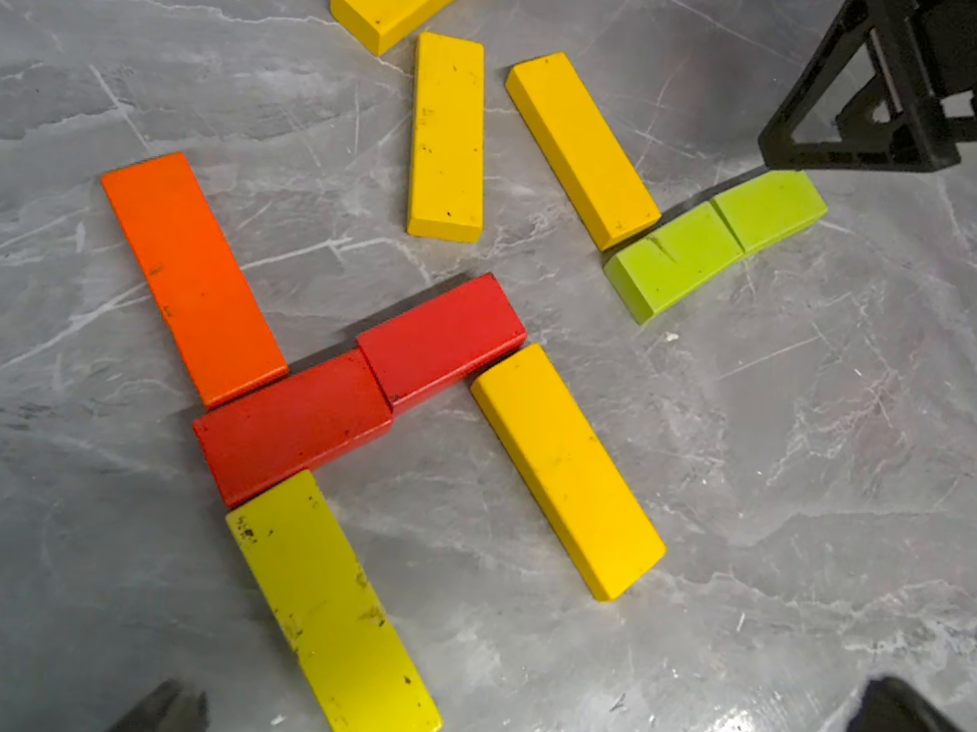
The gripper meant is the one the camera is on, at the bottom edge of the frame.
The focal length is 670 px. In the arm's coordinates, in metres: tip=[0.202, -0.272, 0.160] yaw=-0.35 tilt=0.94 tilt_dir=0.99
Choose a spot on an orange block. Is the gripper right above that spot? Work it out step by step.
Orange block: pixel (192, 277)
Spot straight below the gripper: (417, 686)
Error right in the picture ≈ -0.089 m
Error up in the picture ≈ 0.121 m
Picture right, in the arm's axes = (cos(yaw), sin(yaw)) = (cos(-0.35), sin(-0.35)) = (0.939, -0.343)
Picture up, in the arm's axes = (-sin(yaw), cos(yaw)) = (0.343, 0.939)
Move = error right * picture right + error up * picture up = -0.089 * (0.939, -0.343) + 0.121 * (0.343, 0.939) = (-0.042, 0.144) m
Target = tip + move = (0.202, -0.272) + (-0.042, 0.144) = (0.160, -0.128) m
Length of the move = sqrt((-0.042)^2 + 0.144^2) = 0.150 m
Lined up (within 0.02 m)? 0.150 >= 0.02, so no
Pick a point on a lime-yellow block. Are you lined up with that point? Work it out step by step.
Lime-yellow block: pixel (334, 626)
Spot straight below the gripper: (417, 686)
Error right in the picture ≈ -0.028 m
Error up in the picture ≈ 0.016 m
Picture right, in the arm's axes = (cos(yaw), sin(yaw)) = (cos(-0.35), sin(-0.35)) = (0.939, -0.343)
Picture up, in the arm's axes = (-sin(yaw), cos(yaw)) = (0.343, 0.939)
Move = error right * picture right + error up * picture up = -0.028 * (0.939, -0.343) + 0.016 * (0.343, 0.939) = (-0.021, 0.025) m
Target = tip + move = (0.202, -0.272) + (-0.021, 0.025) = (0.181, -0.247) m
Length of the move = sqrt((-0.021)^2 + 0.025^2) = 0.033 m
Lined up (within 0.02 m)? 0.033 >= 0.02, so no
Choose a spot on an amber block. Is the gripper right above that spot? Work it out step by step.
Amber block: pixel (567, 470)
Spot straight below the gripper: (417, 686)
Error right in the picture ≈ 0.050 m
Error up in the picture ≈ 0.068 m
Picture right, in the arm's axes = (cos(yaw), sin(yaw)) = (cos(-0.35), sin(-0.35)) = (0.939, -0.343)
Picture up, in the arm's axes = (-sin(yaw), cos(yaw)) = (0.343, 0.939)
Move = error right * picture right + error up * picture up = 0.050 * (0.939, -0.343) + 0.068 * (0.343, 0.939) = (0.070, 0.047) m
Target = tip + move = (0.202, -0.272) + (0.070, 0.047) = (0.272, -0.225) m
Length of the move = sqrt(0.070^2 + 0.047^2) = 0.084 m
Lined up (within 0.02 m)? 0.084 >= 0.02, so no
